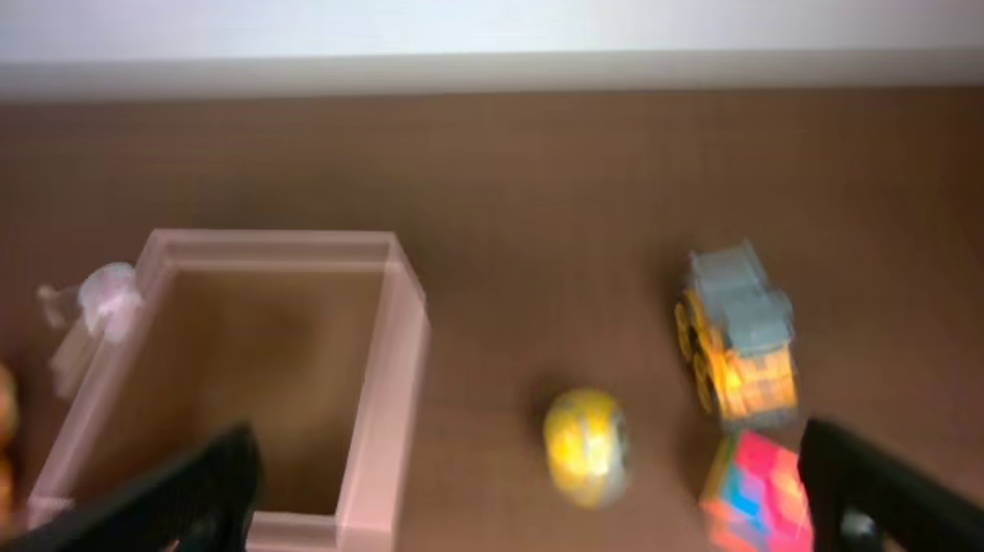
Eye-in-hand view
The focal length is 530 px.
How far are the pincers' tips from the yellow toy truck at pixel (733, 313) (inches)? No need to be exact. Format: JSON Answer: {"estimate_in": 12}
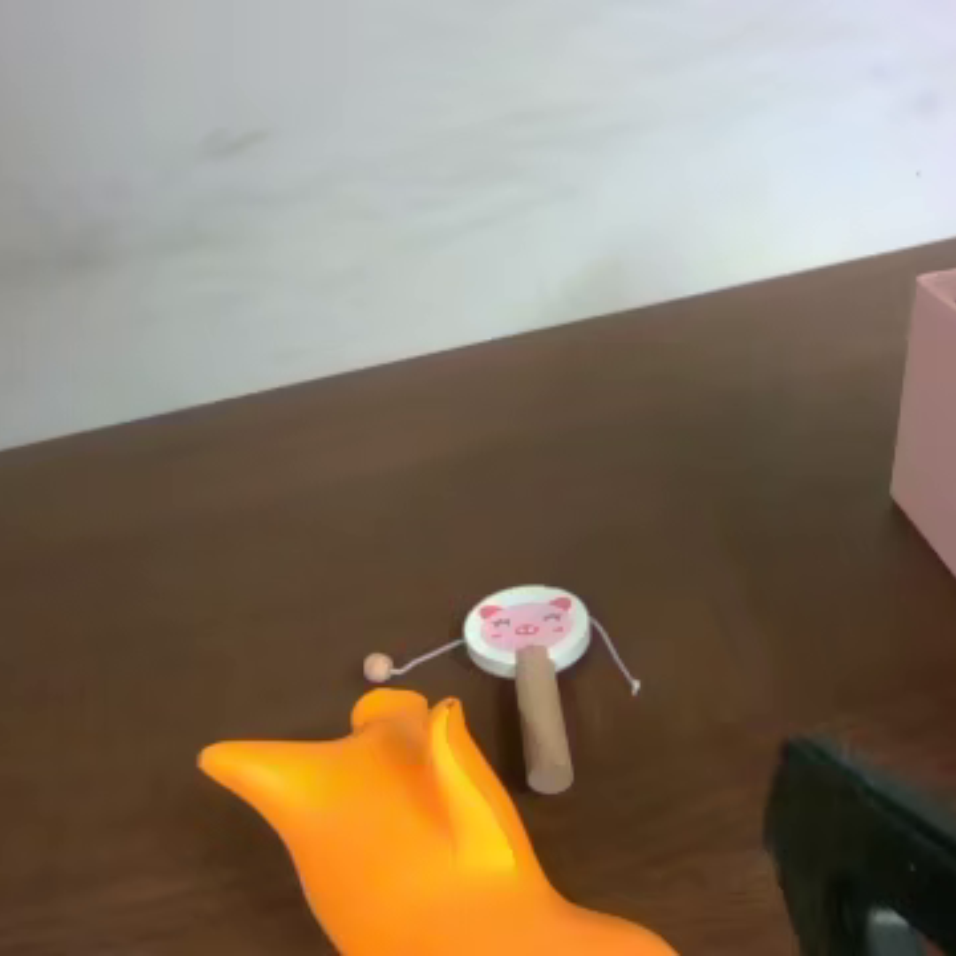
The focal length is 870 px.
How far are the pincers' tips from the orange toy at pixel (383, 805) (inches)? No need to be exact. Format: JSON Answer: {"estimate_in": 5}
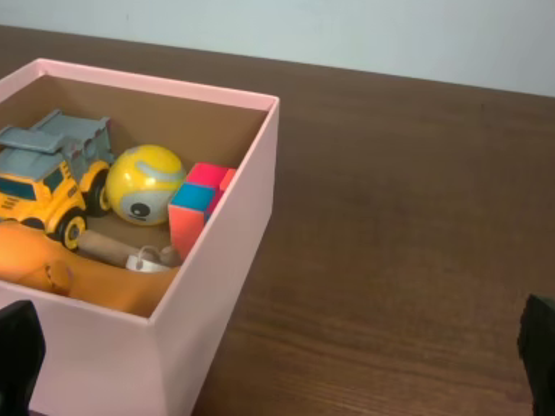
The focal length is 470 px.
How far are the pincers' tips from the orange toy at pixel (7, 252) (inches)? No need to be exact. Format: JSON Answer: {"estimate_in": 8}
